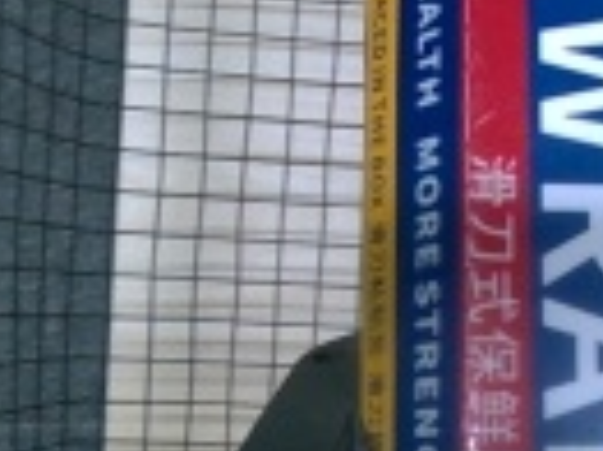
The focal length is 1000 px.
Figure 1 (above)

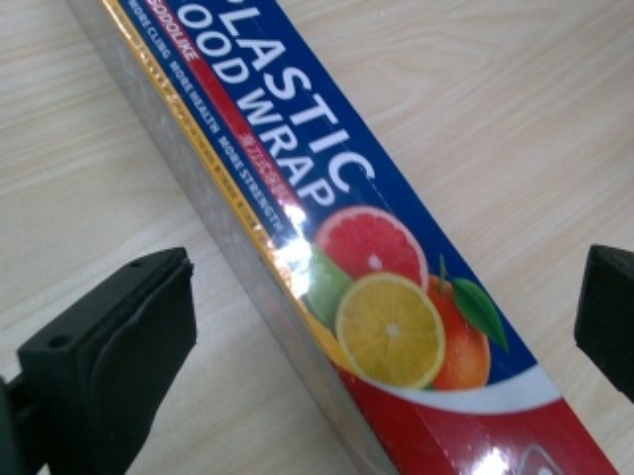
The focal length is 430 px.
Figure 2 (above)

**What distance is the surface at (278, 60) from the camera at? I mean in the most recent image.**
About 13.4 cm

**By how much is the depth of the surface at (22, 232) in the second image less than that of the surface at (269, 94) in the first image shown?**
21.0 cm

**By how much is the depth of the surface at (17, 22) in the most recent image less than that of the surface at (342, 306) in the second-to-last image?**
17.5 cm

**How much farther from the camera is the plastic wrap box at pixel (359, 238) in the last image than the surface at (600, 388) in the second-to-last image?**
4.3 cm

